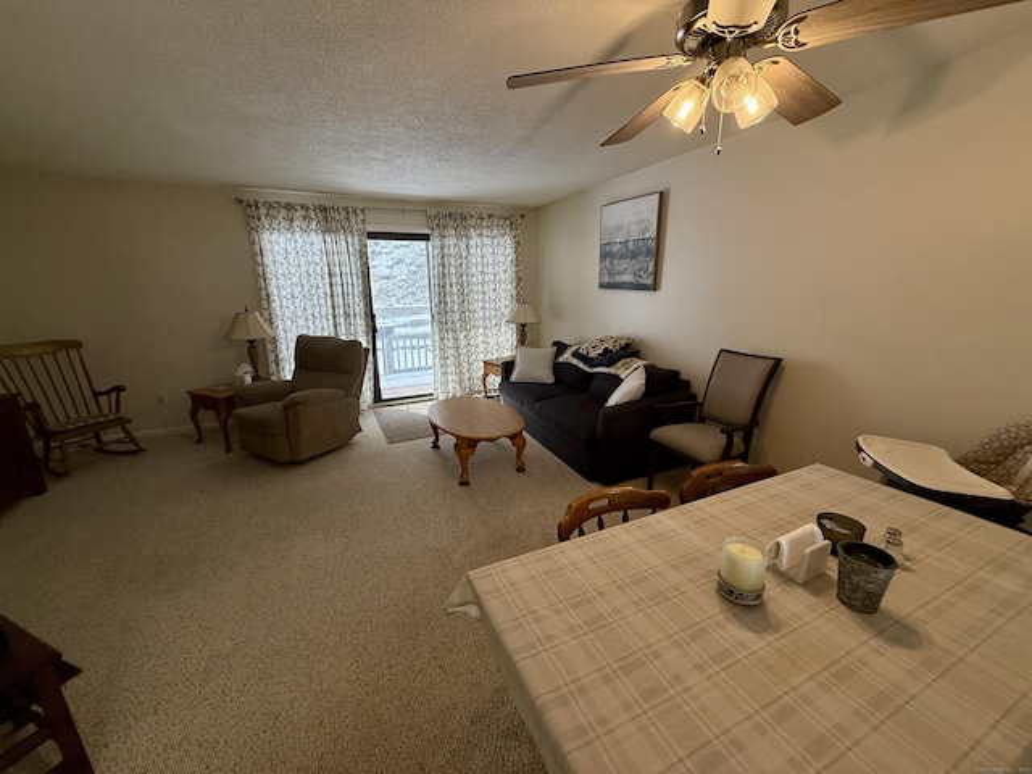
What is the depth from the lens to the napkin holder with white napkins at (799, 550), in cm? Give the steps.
Opposite edges: (774, 568), (829, 541)
Actual size across the view: about 14.5 cm
Size in pixels = sqrt((829 - 774)^2 + (568 - 541)^2) = 61 px
Focal length: about 400 px
Distance from the camera = focal length * actual size / size in pixels = 400 * 14.5 / 61 = 95.1 cm
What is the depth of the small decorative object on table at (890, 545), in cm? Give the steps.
Opposite edges: (896, 527), (897, 564)
Actual size across the view: about 9.3 cm
Size in pixels = sqrt((897 - 896)^2 + (564 - 527)^2) = 37 px
Distance from the camera = focal length * actual size / size in pixels = 400 * 9.3 / 37 = 100.5 cm
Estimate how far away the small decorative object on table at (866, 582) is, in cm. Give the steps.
Opposite edges: (864, 541), (864, 614)
Actual size across the view: about 15.2 cm
Size in pixels = 614 - 541 = 73 px
Distance from the camera = focal length * actual size / size in pixels = 400 * 15.2 / 73 = 83.3 cm
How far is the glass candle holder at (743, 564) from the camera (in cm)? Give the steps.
Opposite edges: (742, 537), (742, 590)
Actual size across the view: about 11.4 cm
Size in pixels = 590 - 537 = 53 px
Distance from the camera = focal length * actual size / size in pixels = 400 * 11.4 / 53 = 86.0 cm
